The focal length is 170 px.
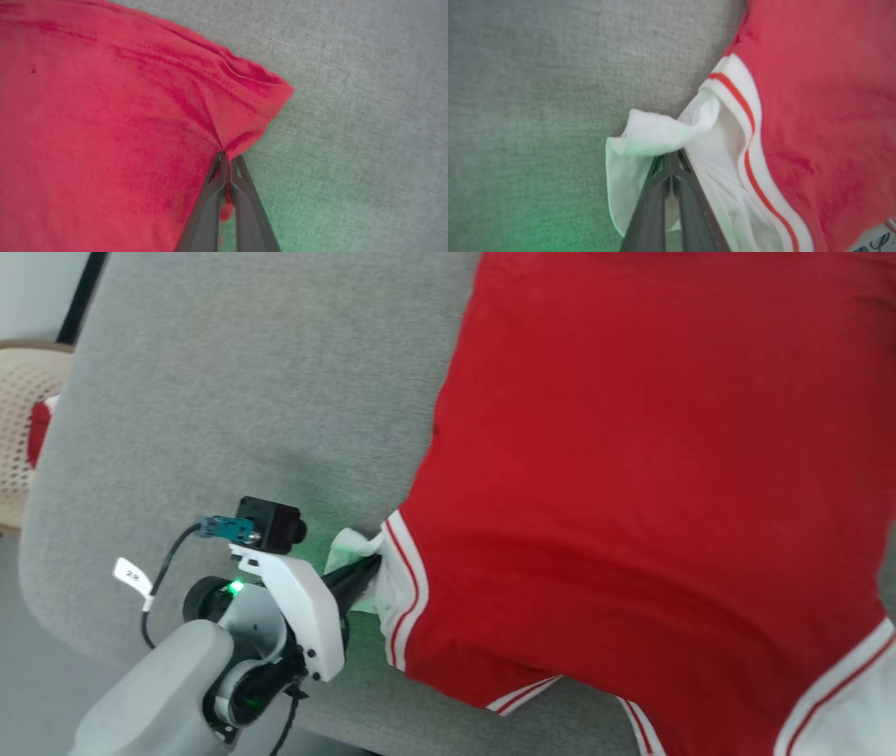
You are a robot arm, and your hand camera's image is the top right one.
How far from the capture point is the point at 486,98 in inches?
2.55

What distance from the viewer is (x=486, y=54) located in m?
0.06

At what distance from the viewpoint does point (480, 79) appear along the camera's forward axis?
0.06 m
